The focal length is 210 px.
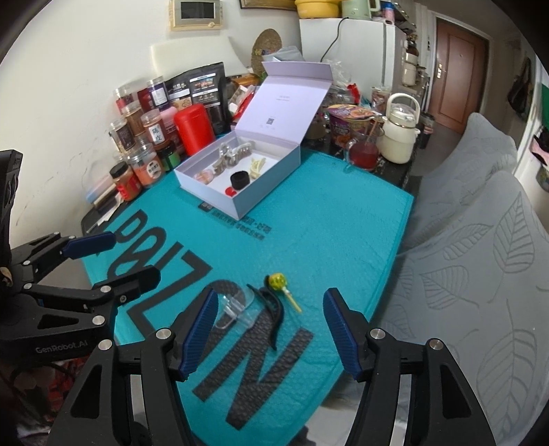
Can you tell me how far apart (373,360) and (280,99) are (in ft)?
2.013

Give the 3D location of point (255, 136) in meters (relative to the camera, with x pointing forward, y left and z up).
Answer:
(0.554, 0.052, 0.238)

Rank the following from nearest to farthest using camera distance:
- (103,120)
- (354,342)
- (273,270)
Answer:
(354,342) < (273,270) < (103,120)

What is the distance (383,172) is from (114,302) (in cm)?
58.5

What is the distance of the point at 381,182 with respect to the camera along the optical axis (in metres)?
0.438

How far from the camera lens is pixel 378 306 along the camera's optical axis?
1.392ft

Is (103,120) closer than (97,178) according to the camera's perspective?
Yes

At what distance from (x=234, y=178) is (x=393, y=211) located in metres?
0.356

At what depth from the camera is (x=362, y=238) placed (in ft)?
1.175

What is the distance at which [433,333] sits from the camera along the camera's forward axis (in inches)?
9.41

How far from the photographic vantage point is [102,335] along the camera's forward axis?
6.5cm

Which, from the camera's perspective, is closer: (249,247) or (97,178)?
(249,247)

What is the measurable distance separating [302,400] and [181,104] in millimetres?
810

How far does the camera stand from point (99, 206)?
1.755ft

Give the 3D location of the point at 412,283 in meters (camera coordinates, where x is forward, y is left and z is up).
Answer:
(0.376, -0.297, -0.125)

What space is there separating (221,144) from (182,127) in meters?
0.145

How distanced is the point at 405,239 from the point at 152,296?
0.684 metres

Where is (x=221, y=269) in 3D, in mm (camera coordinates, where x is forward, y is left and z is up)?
(351, 92, -78)

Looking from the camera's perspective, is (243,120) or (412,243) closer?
(412,243)

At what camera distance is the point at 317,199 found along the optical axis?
438mm

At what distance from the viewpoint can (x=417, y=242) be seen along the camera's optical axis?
485 mm

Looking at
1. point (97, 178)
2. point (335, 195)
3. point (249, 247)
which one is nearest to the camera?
point (249, 247)

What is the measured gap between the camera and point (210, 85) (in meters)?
0.555
